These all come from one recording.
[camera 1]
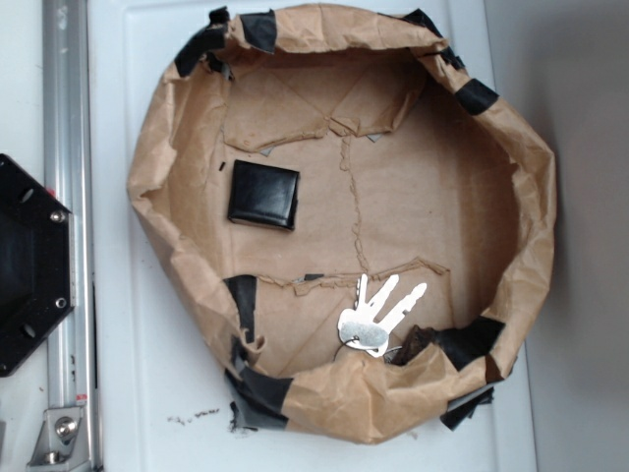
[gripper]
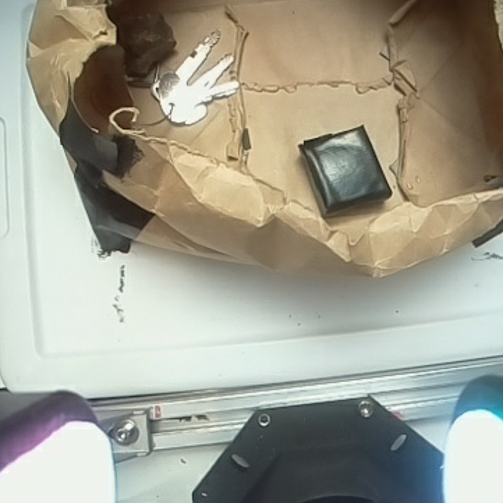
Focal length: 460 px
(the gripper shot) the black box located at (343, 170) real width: 1.7 inches
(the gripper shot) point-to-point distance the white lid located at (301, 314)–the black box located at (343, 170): 3.6 inches
